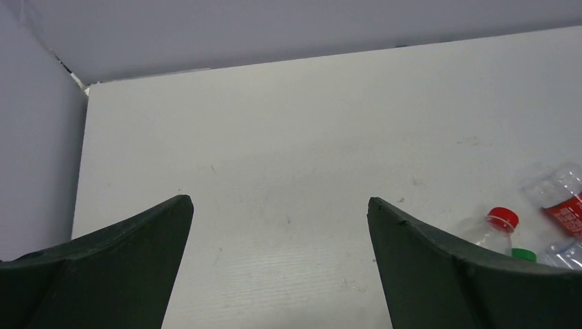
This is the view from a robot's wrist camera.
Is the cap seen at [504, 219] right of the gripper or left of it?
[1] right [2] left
1
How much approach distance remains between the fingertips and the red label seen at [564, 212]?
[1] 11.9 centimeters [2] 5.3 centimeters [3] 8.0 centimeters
1
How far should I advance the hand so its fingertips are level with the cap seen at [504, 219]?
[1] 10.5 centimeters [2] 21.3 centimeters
1
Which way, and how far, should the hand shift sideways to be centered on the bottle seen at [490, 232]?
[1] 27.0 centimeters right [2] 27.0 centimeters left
1
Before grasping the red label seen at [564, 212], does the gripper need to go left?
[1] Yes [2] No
2
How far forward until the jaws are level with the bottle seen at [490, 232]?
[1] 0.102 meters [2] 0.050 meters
1
